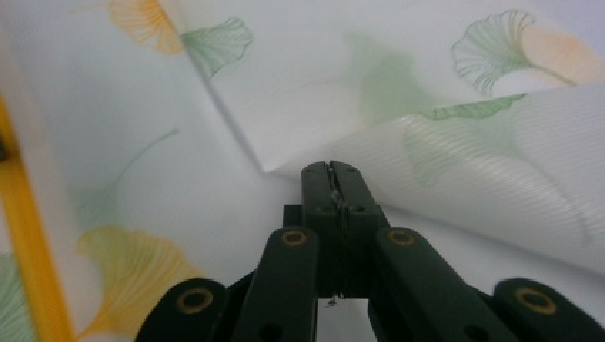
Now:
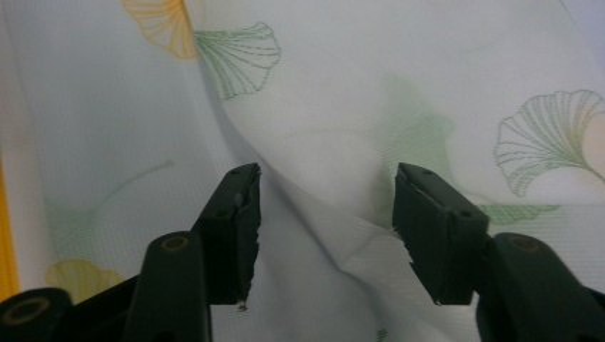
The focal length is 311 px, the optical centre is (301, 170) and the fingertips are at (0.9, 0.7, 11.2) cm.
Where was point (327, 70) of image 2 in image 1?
[294, 40]
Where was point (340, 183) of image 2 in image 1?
[328, 122]
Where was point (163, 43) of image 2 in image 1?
[152, 46]
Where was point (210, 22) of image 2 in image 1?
[190, 24]
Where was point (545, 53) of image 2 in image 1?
out of view
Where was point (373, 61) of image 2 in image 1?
[332, 26]
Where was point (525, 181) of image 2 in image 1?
[489, 84]
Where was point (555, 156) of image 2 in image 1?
[506, 63]
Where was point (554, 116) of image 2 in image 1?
[493, 34]
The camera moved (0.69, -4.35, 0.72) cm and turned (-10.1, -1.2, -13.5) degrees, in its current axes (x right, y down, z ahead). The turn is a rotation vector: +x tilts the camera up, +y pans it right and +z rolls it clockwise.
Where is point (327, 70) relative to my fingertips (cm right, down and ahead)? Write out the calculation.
In image 1: (294, 40)
Lens distortion: small
With the camera's turn undone = (294, 40) rotated by (10.1, 1.2, 13.5) degrees = (341, -27)
Shift in y = -27 - 70 = -97 px
Pixels from centre = -27 - 170 = -197 px
Depth = (focal length * move down - pixels from centre * move ahead) / shift = (311 * (-4.35) - (-197) * 0.72) / (-97) = (-1352.85 - (-141.84)) / (-97) = -1211.01 / (-97) = 12.5 cm
Right of the camera = (x - centre x) * depth / focal length = (327 - 301) * 12.5 / 311 = 1.0 cm
Down from the camera = (y - centre y) * depth / focal length = (70 - 170) * 12.5 / 311 = -4.0 cm
Offset = (right, down, depth) - fingertips = (1.0, -4.0, 12.5) - (0.9, 0.7, 11.2) = (0.1, -4.7, 1.3) cm
Between the fingers? no
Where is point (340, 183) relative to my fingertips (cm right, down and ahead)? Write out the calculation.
In image 1: (328, 122)
Lens distortion: small
With the camera's turn undone = (328, 122) rotated by (10.1, 1.2, 13.5) degrees = (353, 73)
Shift in y = 73 - 183 = -110 px
Pixels from centre = 73 - 170 = -97 px
Depth = (focal length * move down - pixels from centre * move ahead) / shift = (311 * (-4.35) - (-97) * 0.72) / (-110) = (-1352.85 - (-69.84)) / (-110) = -1283.01 / (-110) = 11.7 cm
Right of the camera = (x - centre x) * depth / focal length = (340 - 301) * 11.7 / 311 = 1.5 cm
Down from the camera = (y - centre y) * depth / focal length = (183 - 170) * 11.7 / 311 = 0.5 cm
Offset = (right, down, depth) - fingertips = (1.5, 0.5, 11.7) - (0.9, 0.7, 11.2) = (0.6, -0.2, 0.5) cm
Between the fingers? yes
